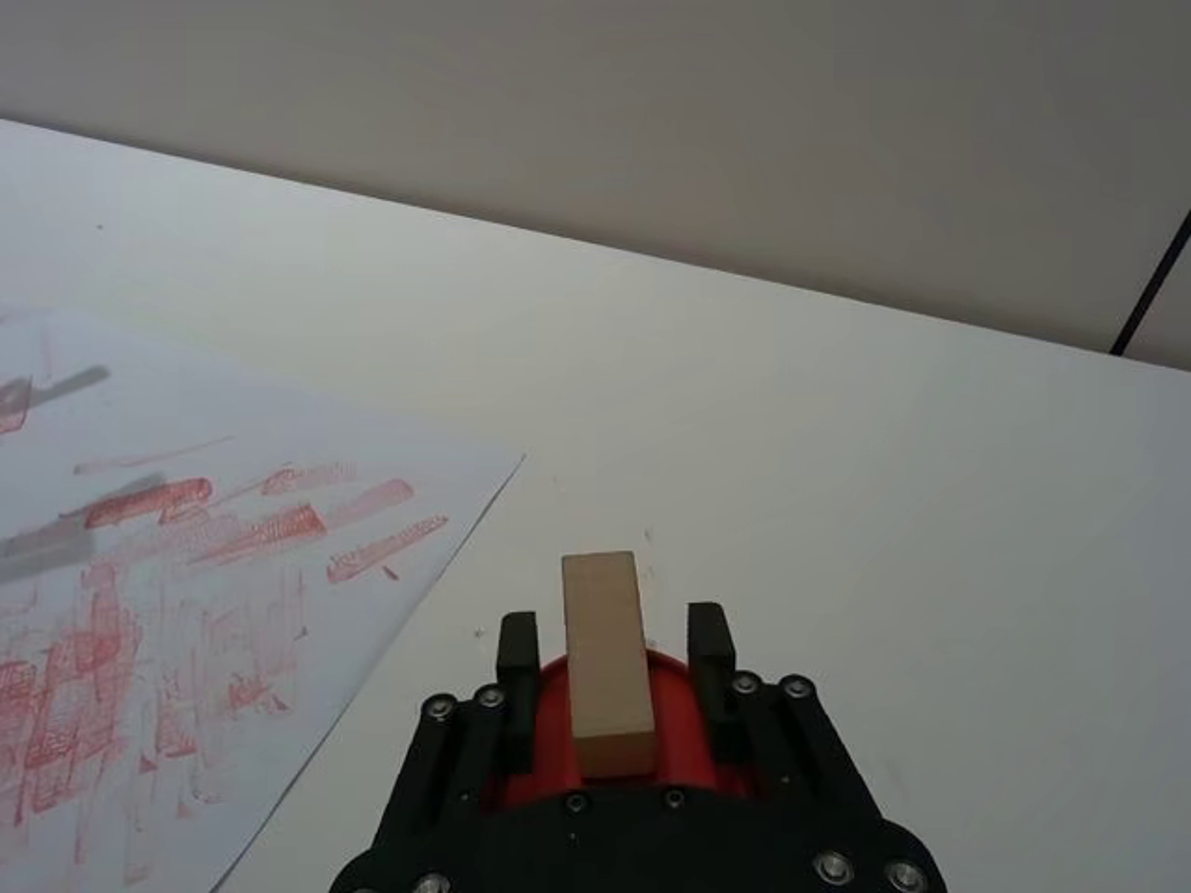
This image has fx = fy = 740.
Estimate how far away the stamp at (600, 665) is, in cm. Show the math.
Physical size ~ 1.6 cm
Opposite edges: (568, 669), (646, 661)
Apparent size = sqrt((646 - 568)**2 + (669 - 661)**2) = 78 px
Depth = focal length * physical size / apparent size = 740 * 1.6 / 78 = 15.2 cm
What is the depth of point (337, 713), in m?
0.205
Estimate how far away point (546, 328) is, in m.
0.335
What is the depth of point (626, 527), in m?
0.258
